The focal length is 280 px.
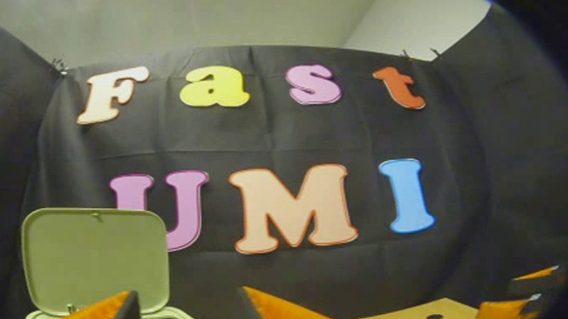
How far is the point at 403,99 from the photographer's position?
974 millimetres

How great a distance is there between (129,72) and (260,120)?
0.585 metres

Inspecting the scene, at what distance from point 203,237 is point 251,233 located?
0.136 m

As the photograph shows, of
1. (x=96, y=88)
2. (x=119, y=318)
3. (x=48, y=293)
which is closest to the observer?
(x=119, y=318)

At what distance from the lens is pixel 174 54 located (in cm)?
100.4

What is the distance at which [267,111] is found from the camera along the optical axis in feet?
2.891

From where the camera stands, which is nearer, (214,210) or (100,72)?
(214,210)

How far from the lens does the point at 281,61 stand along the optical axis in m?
1.018

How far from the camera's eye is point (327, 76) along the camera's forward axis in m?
0.993

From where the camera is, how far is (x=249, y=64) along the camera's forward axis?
0.999 m

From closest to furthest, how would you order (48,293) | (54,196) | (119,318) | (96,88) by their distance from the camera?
(119,318) < (48,293) < (54,196) < (96,88)

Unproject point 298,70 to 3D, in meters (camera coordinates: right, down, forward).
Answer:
(0.078, -0.388, 0.999)

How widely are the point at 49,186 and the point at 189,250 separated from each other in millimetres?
582

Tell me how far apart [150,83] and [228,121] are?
370 mm

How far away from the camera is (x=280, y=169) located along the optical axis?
0.792 meters

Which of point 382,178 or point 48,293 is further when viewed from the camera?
point 382,178

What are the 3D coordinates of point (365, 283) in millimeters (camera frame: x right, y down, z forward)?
(291, 414, 740)

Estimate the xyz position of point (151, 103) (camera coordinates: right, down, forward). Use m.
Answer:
(-0.452, -0.238, 0.844)

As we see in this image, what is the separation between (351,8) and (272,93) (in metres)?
2.068

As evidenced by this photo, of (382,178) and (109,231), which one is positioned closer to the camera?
(109,231)

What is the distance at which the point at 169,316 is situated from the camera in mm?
283

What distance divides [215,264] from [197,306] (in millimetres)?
166

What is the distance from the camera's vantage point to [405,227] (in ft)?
2.495
